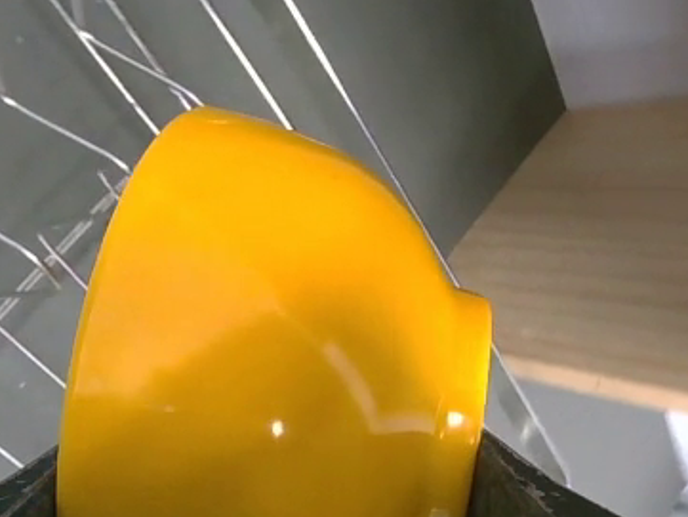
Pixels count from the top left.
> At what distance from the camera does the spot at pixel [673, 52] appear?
approximately 0.427 metres
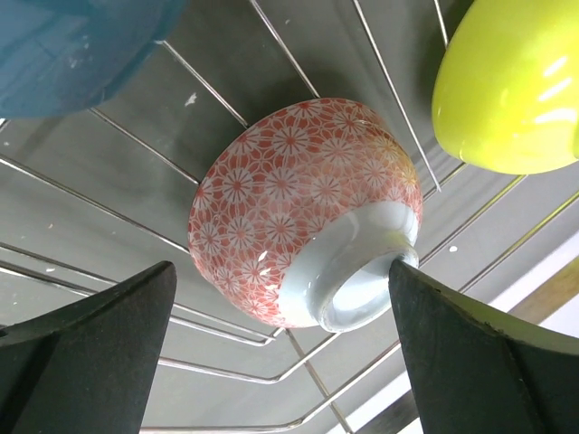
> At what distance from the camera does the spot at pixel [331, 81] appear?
approximately 0.172 metres
